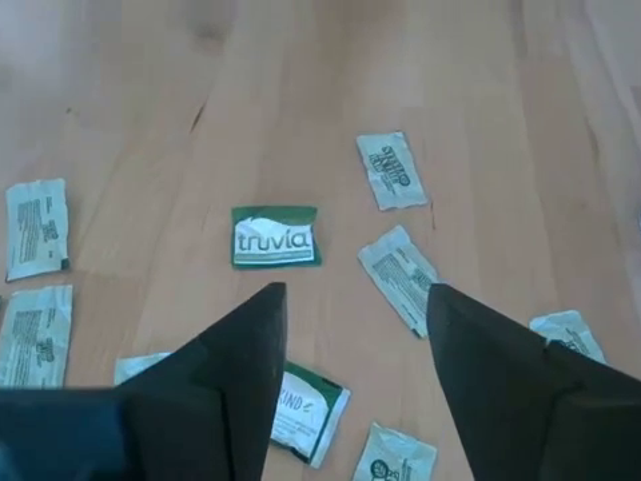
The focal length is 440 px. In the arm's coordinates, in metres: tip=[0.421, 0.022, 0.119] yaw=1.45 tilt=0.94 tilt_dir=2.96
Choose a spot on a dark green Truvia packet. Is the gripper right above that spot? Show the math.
Dark green Truvia packet: at (275, 239)
Spot straight below the gripper: (314, 413)
Gap right in the image ≈ -0.023 m
Gap up in the image ≈ 0.095 m
Image right, in the arm's axes = (cos(yaw), sin(yaw)) = (cos(1.45), sin(1.45)) = (0.121, 0.993)
Image up, in the arm's axes = (-sin(yaw), cos(yaw)) = (-0.993, 0.121)
Move = gap right × image right + gap up × image up = -0.023 × (0.121, 0.993) + 0.095 × (-0.993, 0.121) = (-0.097, -0.011) m
Target = tip + move = (0.421, 0.022) + (-0.097, -0.011) = (0.324, 0.011) m
Distance to move = √((-0.097)² + (-0.011)²) = 0.098 m
Lined up (within 0.02 m)? 0.098 ≥ 0.02, so no
